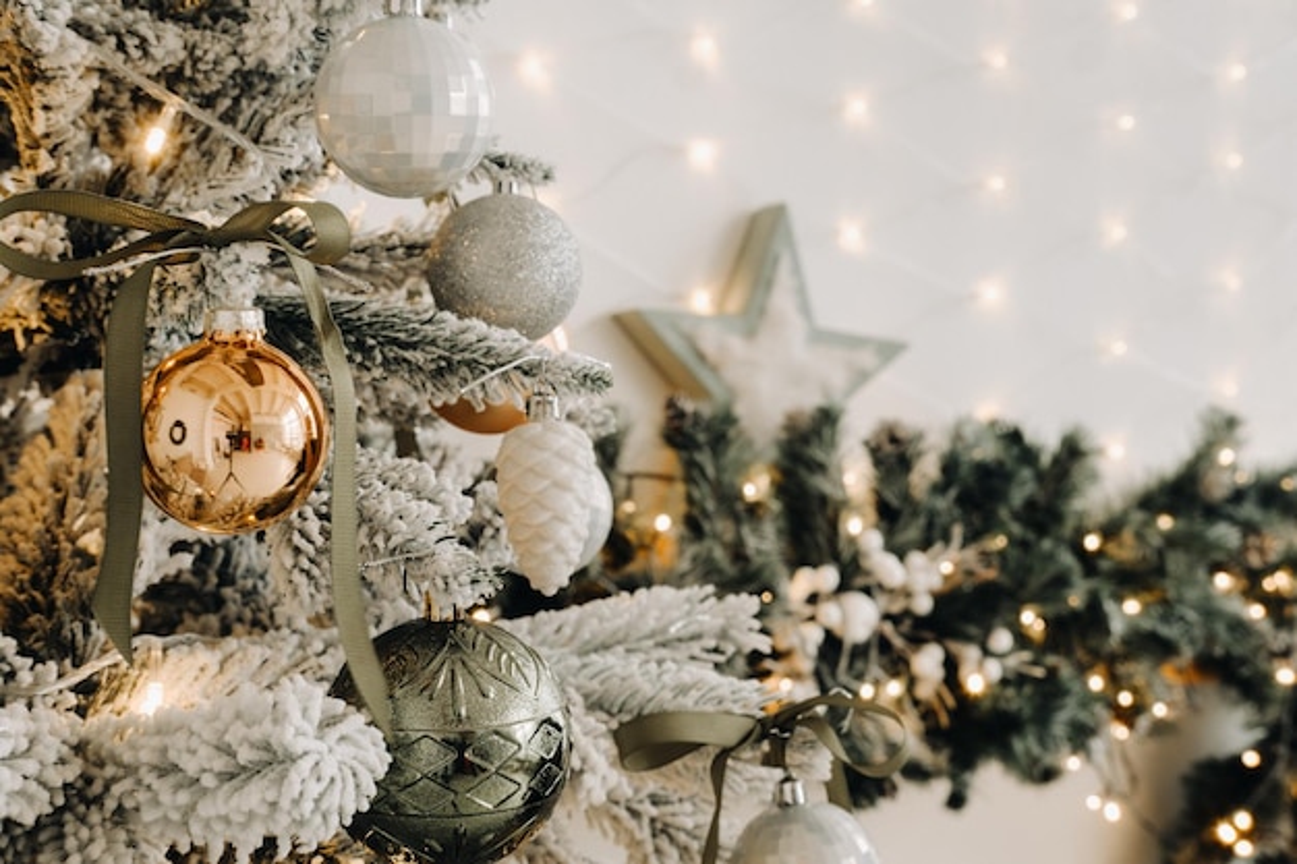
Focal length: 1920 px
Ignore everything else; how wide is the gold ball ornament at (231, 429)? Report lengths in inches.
~2.4 inches.
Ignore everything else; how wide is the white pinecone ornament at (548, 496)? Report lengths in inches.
~1.5 inches.
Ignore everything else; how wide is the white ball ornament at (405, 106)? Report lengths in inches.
~2.4 inches.
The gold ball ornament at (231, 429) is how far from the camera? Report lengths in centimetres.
~62.2 centimetres.
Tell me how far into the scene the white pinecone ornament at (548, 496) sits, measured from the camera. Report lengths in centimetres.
~69.5 centimetres.
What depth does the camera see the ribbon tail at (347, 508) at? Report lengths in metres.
~0.603 metres.
